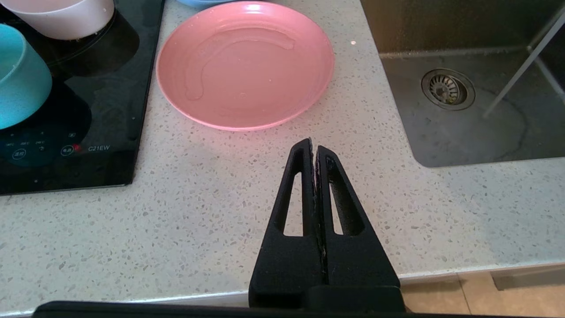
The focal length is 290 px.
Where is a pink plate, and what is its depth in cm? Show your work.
Position in the image: (244, 64)
Edge pixels: (156, 75), (334, 56)
Apparent size = √((334 − 156)² + (75 − 56)²) = 179 px
True size ≈ 20.4 cm
Distance = focal length × true size ÷ apparent size = 290 × 20.4 ÷ 179 = 33.1 cm
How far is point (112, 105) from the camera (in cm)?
33.2
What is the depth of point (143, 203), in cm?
28.0
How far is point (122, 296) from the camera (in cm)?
24.3
